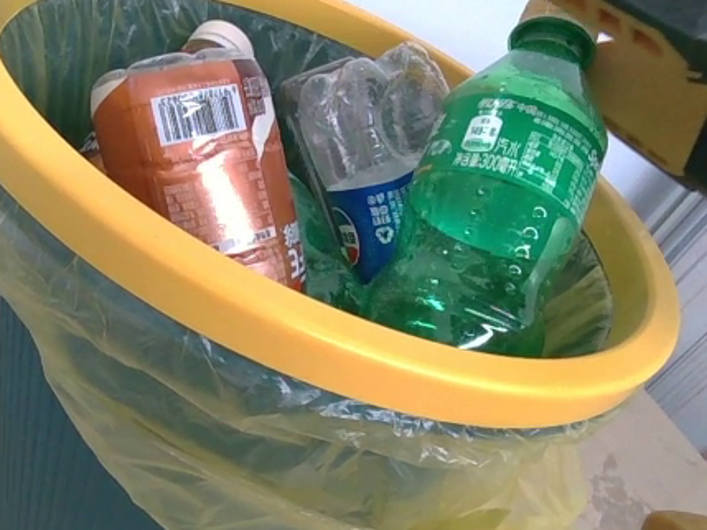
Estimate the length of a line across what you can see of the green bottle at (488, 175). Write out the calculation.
True span ≈ 5.7 cm
Opposite edges: (425, 152), (586, 212)
Apparent span = √((586 − 425)² + (212 − 152)²) = 172 px
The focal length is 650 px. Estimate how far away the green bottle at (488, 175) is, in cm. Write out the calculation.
Depth = focal length × true span / apparent span = 650 × 5.7 / 172 = 21.5 cm
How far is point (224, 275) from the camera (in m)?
0.136
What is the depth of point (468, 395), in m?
0.147
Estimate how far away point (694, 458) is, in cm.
72.2
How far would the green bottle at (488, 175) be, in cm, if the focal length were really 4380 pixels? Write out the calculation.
Depth = focal length × true span / apparent span = 4380 × 5.7 / 172 = 145.2 cm
